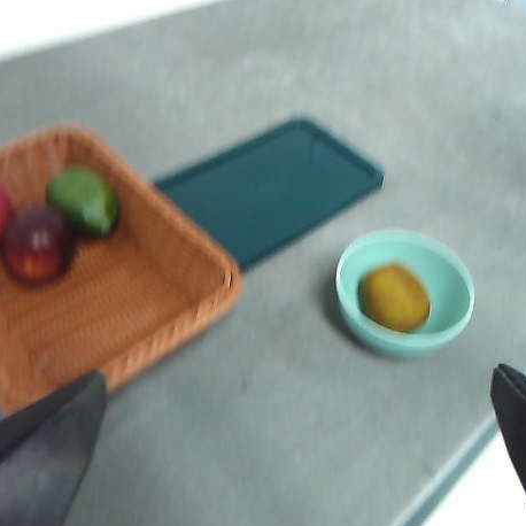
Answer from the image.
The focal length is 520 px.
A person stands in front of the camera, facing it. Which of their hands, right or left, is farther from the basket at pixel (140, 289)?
Left
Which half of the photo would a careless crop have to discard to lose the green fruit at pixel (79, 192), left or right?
Left
